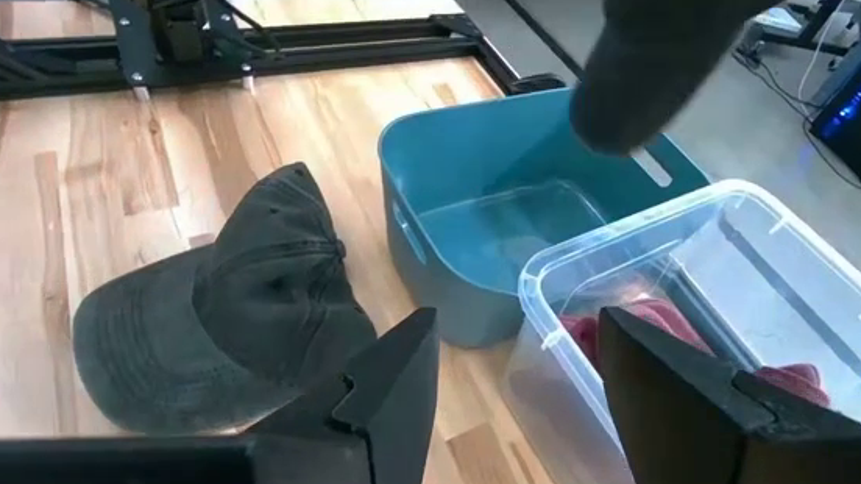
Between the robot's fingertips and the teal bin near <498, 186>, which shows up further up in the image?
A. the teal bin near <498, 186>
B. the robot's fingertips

A

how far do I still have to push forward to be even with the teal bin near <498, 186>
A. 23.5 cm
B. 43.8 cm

B

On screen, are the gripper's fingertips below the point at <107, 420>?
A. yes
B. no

B

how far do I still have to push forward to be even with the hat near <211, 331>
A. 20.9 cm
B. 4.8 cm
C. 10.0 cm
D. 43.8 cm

A

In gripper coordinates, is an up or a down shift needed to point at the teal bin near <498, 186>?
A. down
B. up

A

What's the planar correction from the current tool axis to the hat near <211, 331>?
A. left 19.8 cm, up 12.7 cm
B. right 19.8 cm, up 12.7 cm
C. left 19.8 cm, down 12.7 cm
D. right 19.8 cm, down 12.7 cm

C

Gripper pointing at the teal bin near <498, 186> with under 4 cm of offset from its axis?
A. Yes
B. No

B

